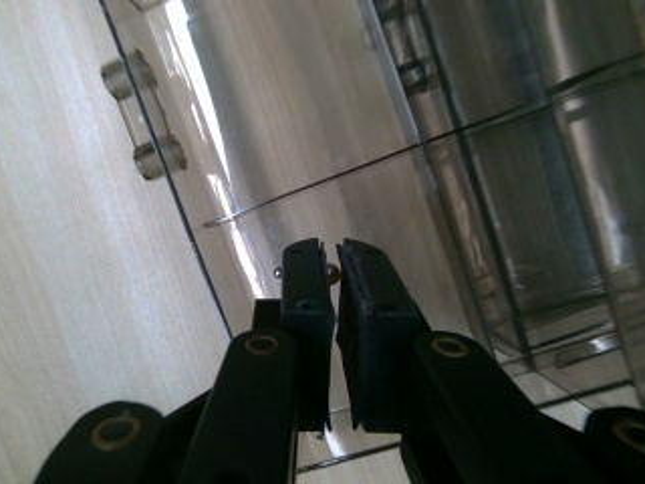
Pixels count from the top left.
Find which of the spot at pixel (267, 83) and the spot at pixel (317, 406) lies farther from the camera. The spot at pixel (267, 83) lies farther out.
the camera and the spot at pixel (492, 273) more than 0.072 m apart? yes
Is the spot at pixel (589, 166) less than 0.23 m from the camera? yes
